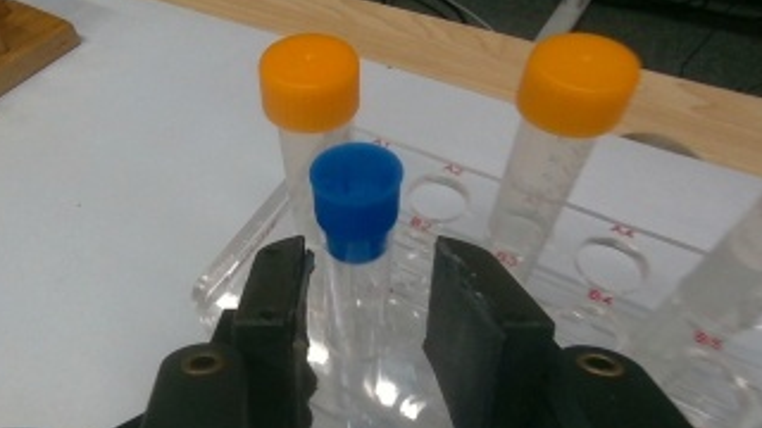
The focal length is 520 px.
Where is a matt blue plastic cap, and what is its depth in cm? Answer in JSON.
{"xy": [355, 174], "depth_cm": 9.0}
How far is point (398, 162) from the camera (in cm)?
9.1
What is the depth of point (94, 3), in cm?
36.6
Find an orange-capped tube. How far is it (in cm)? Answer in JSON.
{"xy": [584, 70], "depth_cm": 9.8}
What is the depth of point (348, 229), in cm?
9.2
